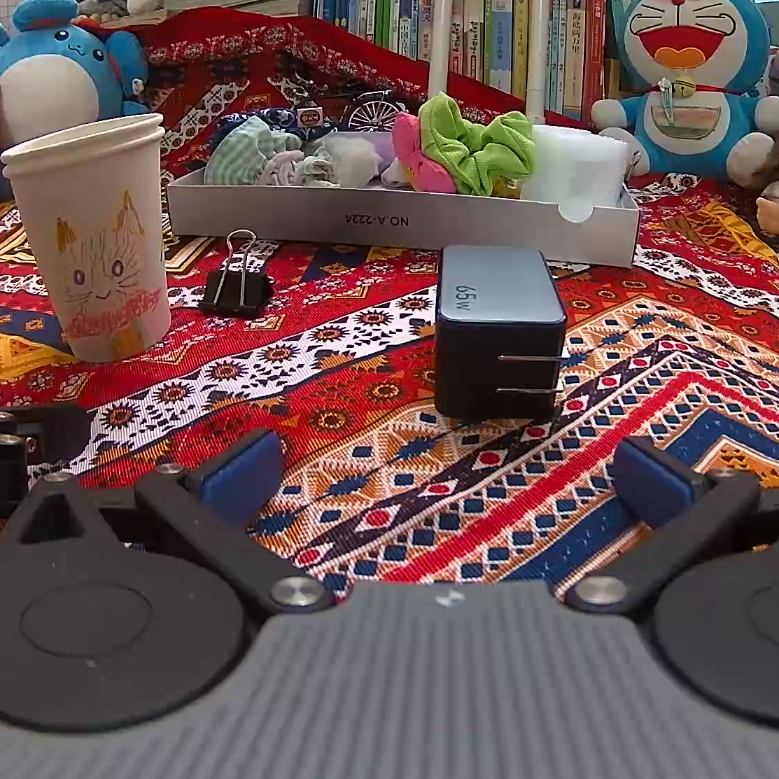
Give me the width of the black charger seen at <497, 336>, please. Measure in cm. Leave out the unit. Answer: 4.1
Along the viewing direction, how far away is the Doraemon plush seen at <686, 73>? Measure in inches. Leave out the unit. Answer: 17.7
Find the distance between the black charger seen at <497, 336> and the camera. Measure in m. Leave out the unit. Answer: 0.160
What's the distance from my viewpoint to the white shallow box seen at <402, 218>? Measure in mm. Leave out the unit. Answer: 287
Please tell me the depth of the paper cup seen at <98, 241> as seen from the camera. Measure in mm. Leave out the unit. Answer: 166
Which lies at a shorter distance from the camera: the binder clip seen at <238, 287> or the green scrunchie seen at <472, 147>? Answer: binder clip
